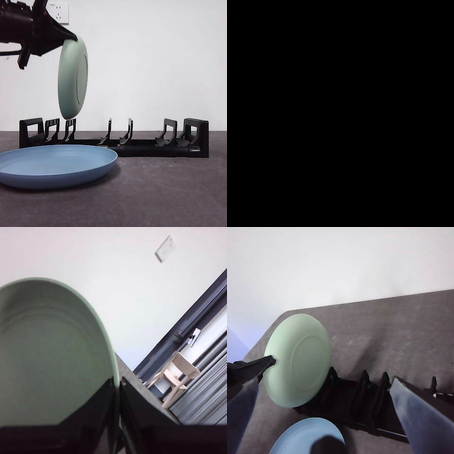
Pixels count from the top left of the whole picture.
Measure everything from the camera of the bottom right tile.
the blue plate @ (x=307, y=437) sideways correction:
0.042m left
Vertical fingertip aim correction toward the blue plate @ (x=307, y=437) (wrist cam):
Down
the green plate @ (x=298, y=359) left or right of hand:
Left
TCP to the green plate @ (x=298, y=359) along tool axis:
0.262m
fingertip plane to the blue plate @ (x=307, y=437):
0.283m
